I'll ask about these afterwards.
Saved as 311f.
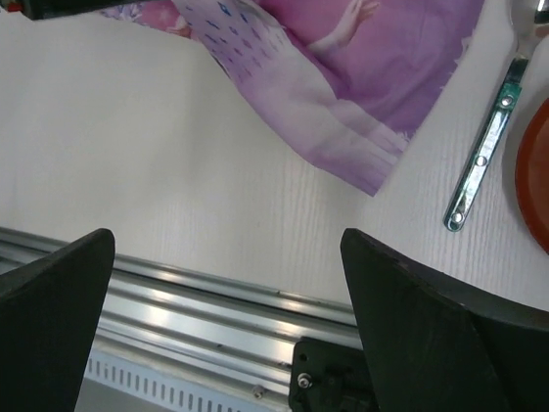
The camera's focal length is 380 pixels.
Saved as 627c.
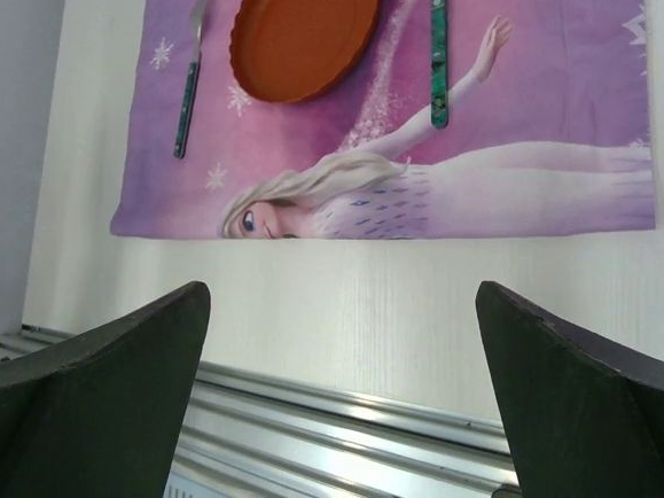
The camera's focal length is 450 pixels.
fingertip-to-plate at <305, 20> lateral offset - Left: 4.2 cm
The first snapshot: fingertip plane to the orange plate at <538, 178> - 9.5 cm
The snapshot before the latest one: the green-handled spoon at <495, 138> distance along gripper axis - 12.3 cm
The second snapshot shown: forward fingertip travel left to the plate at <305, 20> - 36.0 cm
